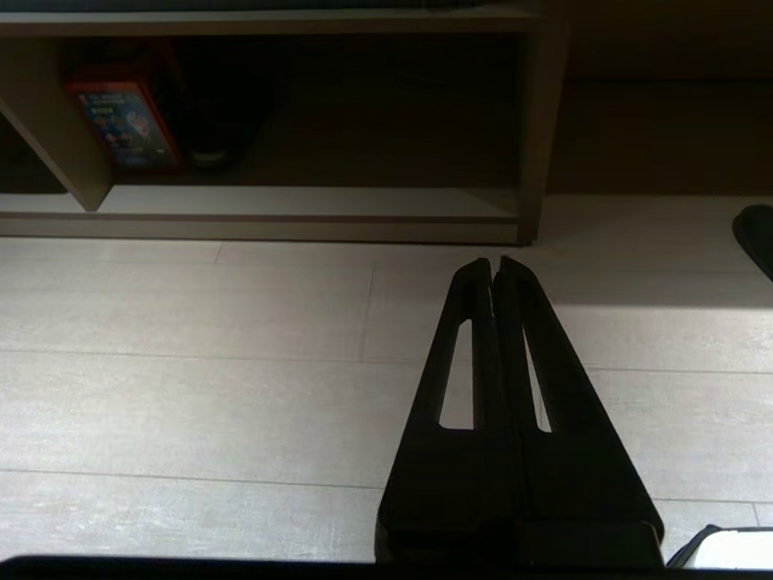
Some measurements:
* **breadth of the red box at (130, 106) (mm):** 159
